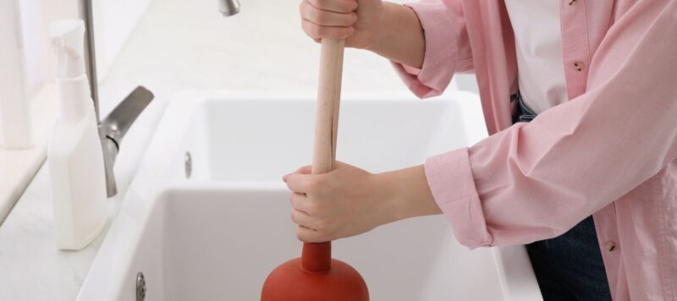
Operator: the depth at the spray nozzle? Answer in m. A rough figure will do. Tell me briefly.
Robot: Approximately 1.7 metres.
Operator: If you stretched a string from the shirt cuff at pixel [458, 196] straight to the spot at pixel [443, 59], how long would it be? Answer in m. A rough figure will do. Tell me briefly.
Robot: Somewhere around 0.3 metres.
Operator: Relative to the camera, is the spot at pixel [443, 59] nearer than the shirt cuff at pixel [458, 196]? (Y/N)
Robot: N
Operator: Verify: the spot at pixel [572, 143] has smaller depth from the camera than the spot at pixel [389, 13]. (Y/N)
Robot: Y
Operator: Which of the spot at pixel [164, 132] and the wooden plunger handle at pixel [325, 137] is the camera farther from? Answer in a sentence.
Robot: The spot at pixel [164, 132] is the more distant one.
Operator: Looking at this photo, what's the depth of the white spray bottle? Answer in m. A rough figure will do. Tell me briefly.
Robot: Looks like 1.7 metres.
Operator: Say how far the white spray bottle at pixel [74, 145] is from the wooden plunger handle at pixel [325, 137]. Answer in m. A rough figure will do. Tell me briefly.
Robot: Roughly 0.3 metres in a straight line.
